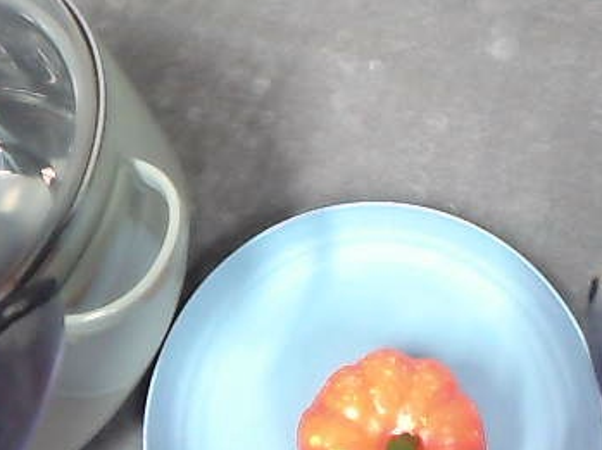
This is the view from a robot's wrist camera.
In the photo, the plate at column 261, row 376 is found to the left of the gripper.
The lateral offset of the pumpkin at column 390, row 449 from the gripper fingertips is 2.5 cm to the right.
Only counting the approach direction, the pumpkin at column 390, row 449 is forward of the fingertip plane by 11.8 cm.
In the wrist camera image, pointing straight at the pumpkin at column 390, row 449 requires the gripper to move down.
